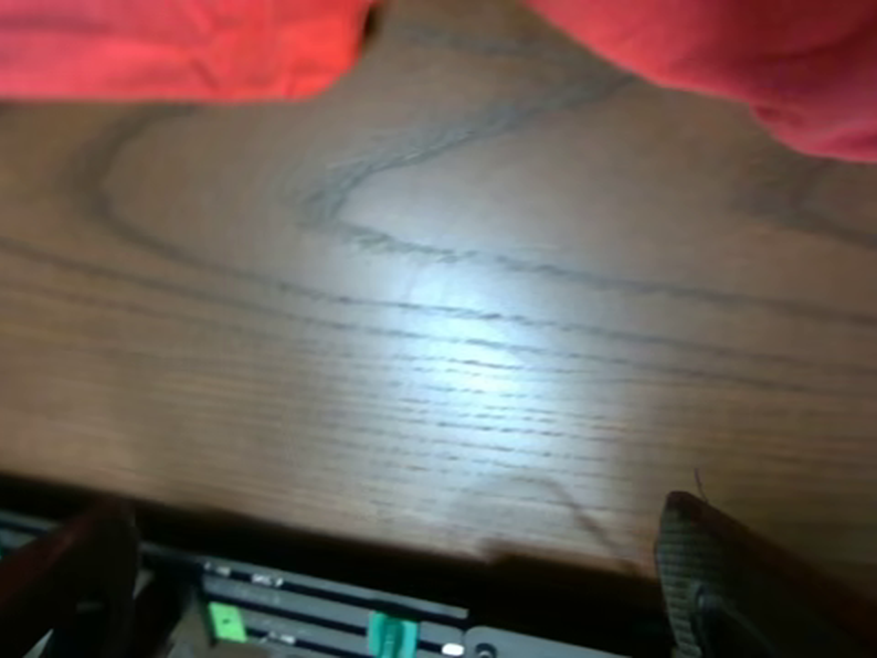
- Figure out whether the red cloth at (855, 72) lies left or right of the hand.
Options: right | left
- right
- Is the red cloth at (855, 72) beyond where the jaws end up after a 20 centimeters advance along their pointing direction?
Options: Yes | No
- No
